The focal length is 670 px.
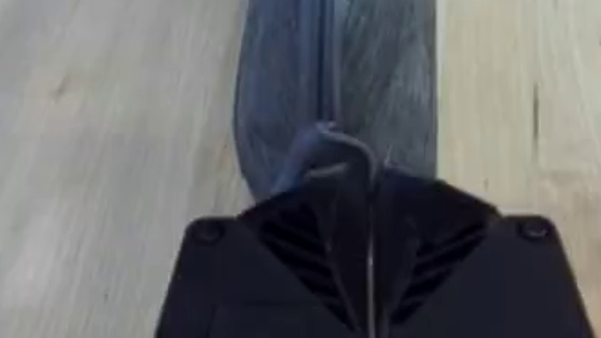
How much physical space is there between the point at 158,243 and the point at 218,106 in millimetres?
66

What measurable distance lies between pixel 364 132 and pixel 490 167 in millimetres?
86

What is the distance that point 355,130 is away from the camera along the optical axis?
221 mm

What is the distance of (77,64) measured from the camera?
1.004ft

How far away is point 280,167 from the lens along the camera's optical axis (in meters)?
0.24

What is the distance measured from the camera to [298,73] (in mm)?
218

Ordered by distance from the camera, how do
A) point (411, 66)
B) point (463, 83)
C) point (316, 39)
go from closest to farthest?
point (316, 39) < point (411, 66) < point (463, 83)

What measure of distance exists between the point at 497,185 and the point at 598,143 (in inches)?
2.11

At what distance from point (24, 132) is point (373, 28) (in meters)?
0.16

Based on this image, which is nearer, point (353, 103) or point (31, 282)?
point (353, 103)

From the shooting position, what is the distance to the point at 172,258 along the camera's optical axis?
266mm

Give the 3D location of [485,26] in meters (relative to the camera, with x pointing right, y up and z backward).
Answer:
(0.090, 0.070, -0.317)

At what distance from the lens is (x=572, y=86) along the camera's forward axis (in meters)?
0.30

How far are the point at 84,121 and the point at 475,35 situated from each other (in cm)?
18.3

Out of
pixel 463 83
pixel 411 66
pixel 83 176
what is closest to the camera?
pixel 411 66

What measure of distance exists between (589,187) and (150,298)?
7.29 inches

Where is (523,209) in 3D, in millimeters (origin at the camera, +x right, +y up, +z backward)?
(94, -17, -275)

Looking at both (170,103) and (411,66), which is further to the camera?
(170,103)

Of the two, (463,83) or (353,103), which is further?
(463,83)

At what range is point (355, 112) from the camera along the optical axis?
220mm

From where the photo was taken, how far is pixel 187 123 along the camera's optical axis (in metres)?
0.29

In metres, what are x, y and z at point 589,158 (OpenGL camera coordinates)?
(0.128, 0.005, -0.285)

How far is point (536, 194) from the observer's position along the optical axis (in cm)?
27.8
